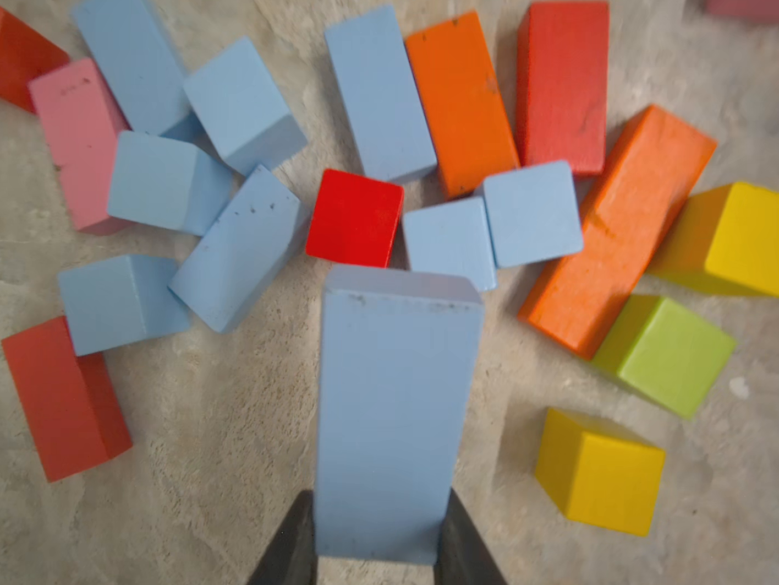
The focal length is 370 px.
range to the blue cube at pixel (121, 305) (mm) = 132
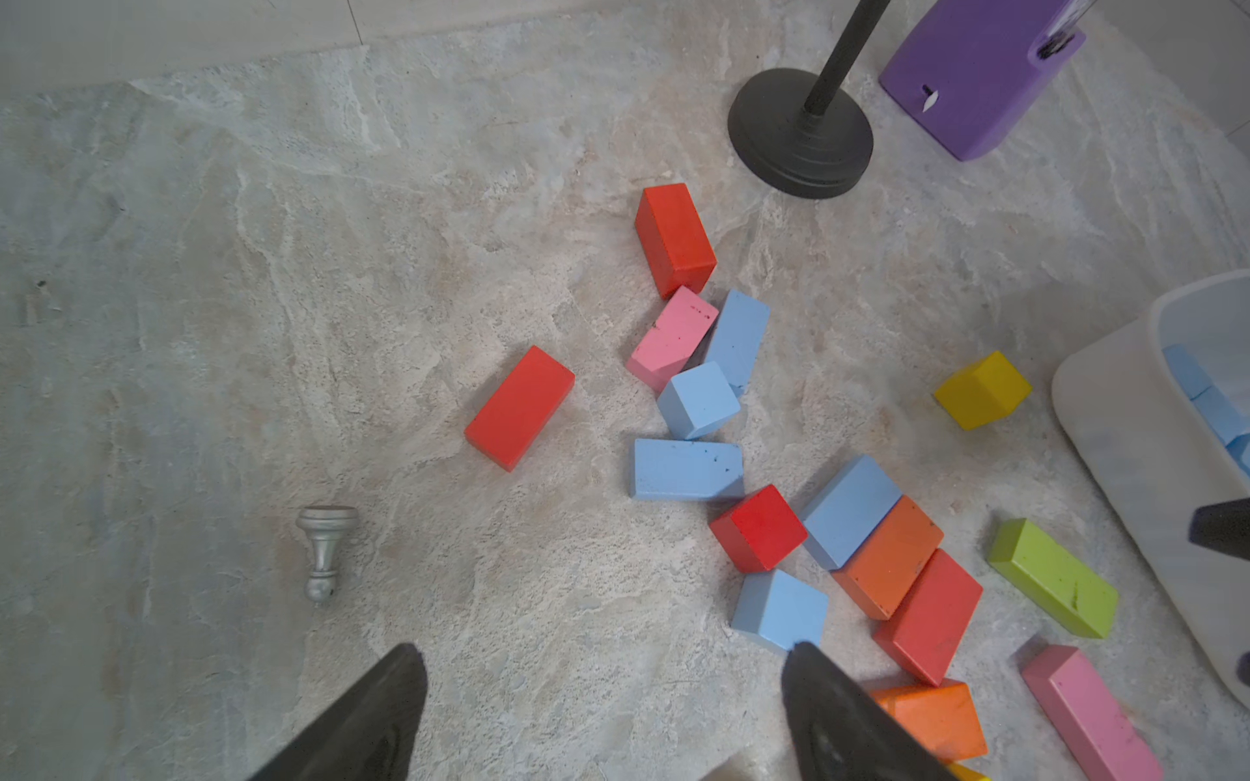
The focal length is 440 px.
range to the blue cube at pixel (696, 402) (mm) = 224
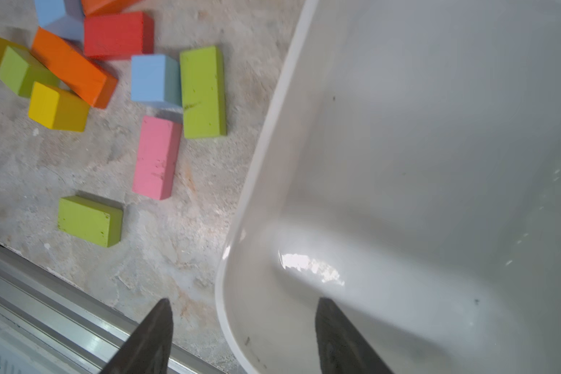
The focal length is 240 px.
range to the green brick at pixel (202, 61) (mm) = 182
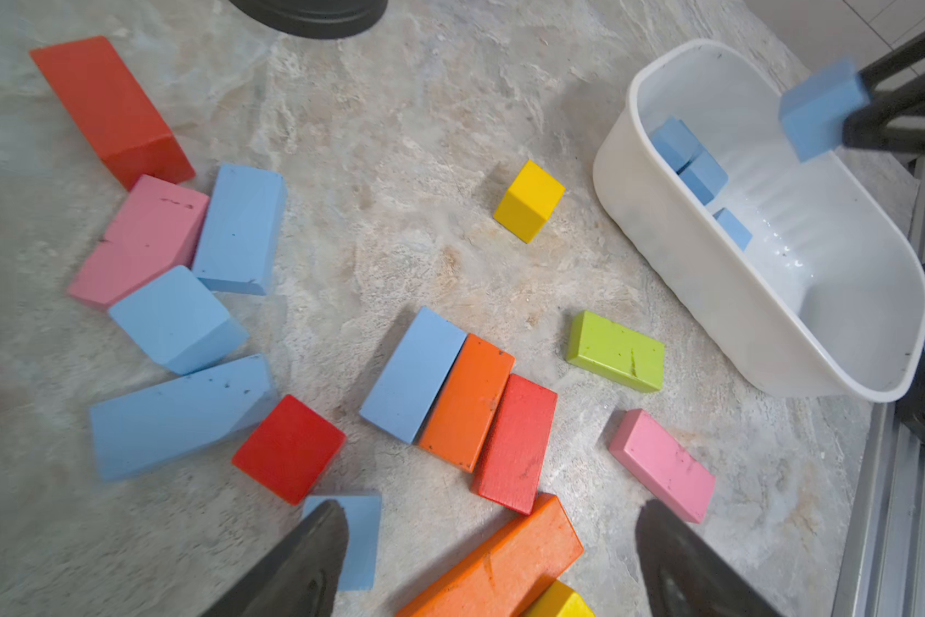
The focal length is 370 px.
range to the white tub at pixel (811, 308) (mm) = 309
